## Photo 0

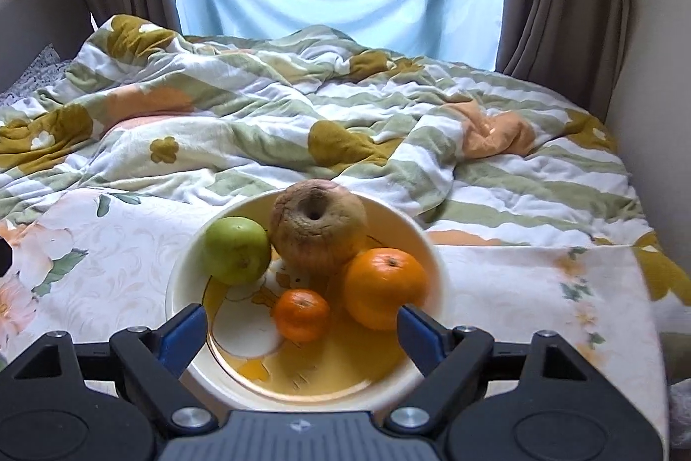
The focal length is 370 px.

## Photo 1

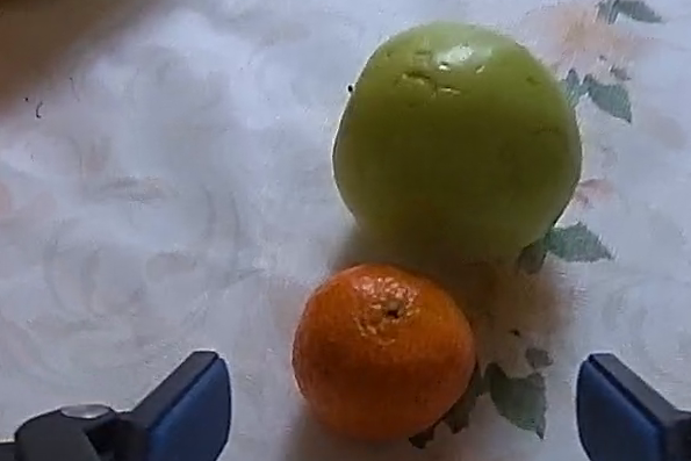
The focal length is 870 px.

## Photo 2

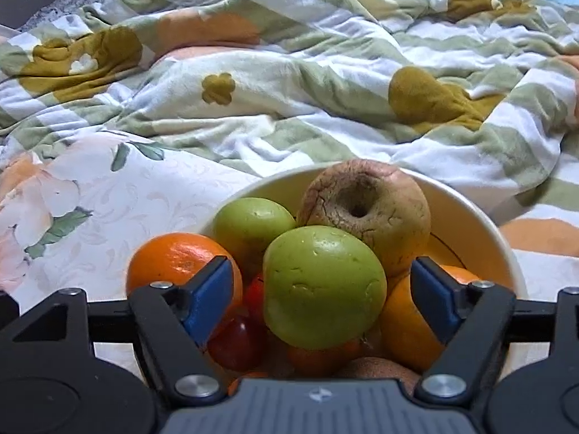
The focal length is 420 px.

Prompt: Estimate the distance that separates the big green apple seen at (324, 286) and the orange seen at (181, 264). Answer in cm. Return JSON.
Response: {"result_cm": 6.9}

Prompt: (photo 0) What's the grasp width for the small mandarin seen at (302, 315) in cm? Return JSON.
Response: {"result_cm": 3.7}

